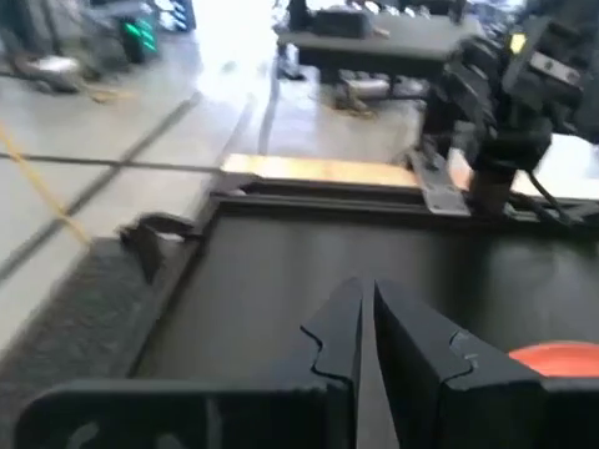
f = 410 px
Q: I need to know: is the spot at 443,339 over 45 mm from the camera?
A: yes
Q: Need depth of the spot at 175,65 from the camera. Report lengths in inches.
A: 150.8 in
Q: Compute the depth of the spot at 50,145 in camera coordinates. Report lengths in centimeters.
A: 244.8 cm
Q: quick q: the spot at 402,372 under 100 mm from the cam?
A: yes
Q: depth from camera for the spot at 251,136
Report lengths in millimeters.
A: 2594 mm
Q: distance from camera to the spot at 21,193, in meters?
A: 2.021 m
